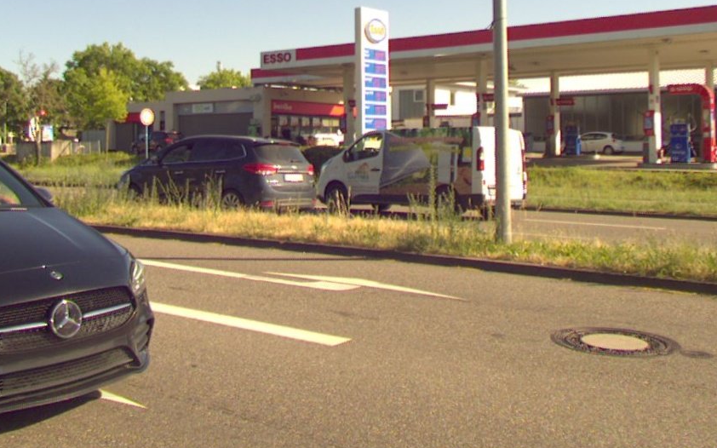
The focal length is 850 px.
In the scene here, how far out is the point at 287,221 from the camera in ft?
38.3

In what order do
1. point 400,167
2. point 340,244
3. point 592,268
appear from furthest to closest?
point 400,167, point 340,244, point 592,268

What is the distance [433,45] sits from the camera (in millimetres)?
38804

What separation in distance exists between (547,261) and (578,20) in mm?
27767

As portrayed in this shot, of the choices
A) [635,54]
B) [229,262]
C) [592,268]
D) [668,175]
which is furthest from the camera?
[635,54]

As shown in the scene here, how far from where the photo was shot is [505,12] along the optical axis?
9.84 m

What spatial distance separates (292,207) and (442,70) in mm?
33863

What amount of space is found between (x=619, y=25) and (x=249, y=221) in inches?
1024

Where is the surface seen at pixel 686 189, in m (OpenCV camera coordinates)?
(10.72, -1.18, 29.37)

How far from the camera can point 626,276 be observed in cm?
867

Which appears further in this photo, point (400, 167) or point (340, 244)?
point (400, 167)

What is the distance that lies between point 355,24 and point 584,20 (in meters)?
10.0

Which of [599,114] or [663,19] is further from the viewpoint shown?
[599,114]

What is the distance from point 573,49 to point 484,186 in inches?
892

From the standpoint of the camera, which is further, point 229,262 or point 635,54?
point 635,54

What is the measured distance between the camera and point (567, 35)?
116ft

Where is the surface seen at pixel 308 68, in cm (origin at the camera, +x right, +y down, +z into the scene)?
(-256, -771, 4308)

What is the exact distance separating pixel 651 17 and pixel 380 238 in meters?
26.3

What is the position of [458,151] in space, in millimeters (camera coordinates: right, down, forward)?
(2039, -1475, 17860)

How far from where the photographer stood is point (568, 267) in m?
9.06

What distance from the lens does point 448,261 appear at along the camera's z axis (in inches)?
382

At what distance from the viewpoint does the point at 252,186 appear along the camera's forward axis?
14677 millimetres

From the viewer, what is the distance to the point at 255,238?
11422 mm
